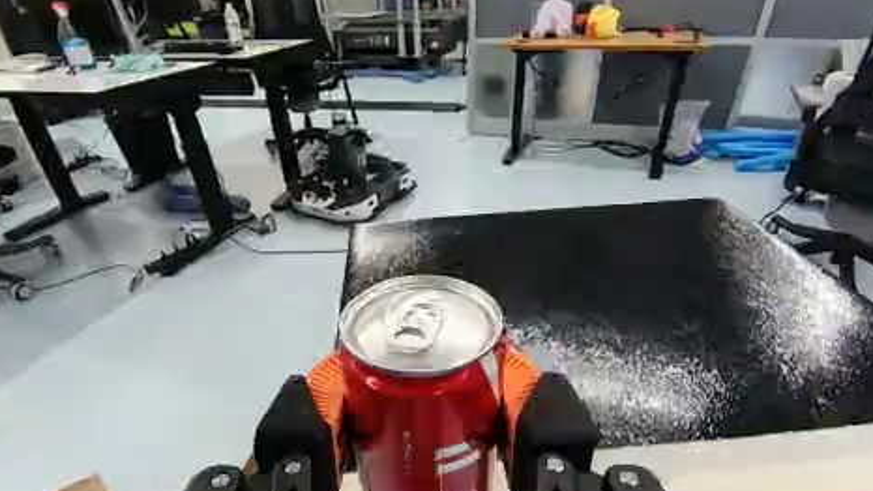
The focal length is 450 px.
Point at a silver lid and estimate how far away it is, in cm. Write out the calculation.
Location: (426, 325)
Edge pixels: (340, 326), (501, 326)
Size in the image = 501 − 340 = 161 px
Physical size ≈ 5.2 cm
Distance = focal length × physical size / size in the image = 450 × 5.2 / 161 = 14.5 cm
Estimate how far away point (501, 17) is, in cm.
284.8
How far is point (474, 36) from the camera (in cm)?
297.6
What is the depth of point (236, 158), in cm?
322.2
